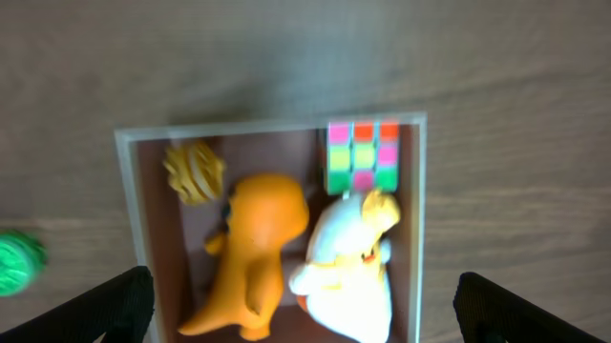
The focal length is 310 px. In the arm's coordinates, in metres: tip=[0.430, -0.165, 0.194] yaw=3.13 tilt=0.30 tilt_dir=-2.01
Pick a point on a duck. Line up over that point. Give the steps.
Duck: pixel (348, 262)
Where the gripper would land: (280, 180)
Error right in the image ≈ 0.049 m
Error up in the image ≈ -0.056 m
Image right, in the arm's axes = (cos(yaw), sin(yaw)) = (cos(3.13), sin(3.13)) = (-1.000, 0.012)
Image up, in the arm's axes = (-sin(yaw), cos(yaw)) = (-0.012, -1.000)
Move = error right * image right + error up * image up = 0.049 * (-1.000, 0.012) + (-0.056) * (-0.012, -1.000) = (-0.048, 0.057) m
New position = tip + move = (0.430, -0.165) + (-0.048, 0.057) = (0.382, -0.108) m
Distance to move = sqrt((-0.048)^2 + 0.057^2) = 0.075 m
Already lined up (within 0.02 m)? 0.075 >= 0.02, so no
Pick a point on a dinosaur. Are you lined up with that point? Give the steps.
Dinosaur: pixel (253, 252)
Where the gripper would land: (280, 180)
Error right in the image ≈ -0.021 m
Error up in the image ≈ -0.053 m
Image right, in the arm's axes = (cos(yaw), sin(yaw)) = (cos(3.13), sin(3.13)) = (-1.000, 0.012)
Image up, in the arm's axes = (-sin(yaw), cos(yaw)) = (-0.012, -1.000)
Move = error right * image right + error up * image up = -0.021 * (-1.000, 0.012) + (-0.053) * (-0.012, -1.000) = (0.022, 0.053) m
New position = tip + move = (0.430, -0.165) + (0.022, 0.053) = (0.452, -0.112) m
Distance to move = sqrt(0.022^2 + 0.053^2) = 0.057 m
Lined up (within 0.02 m)? 0.057 >= 0.02, so no
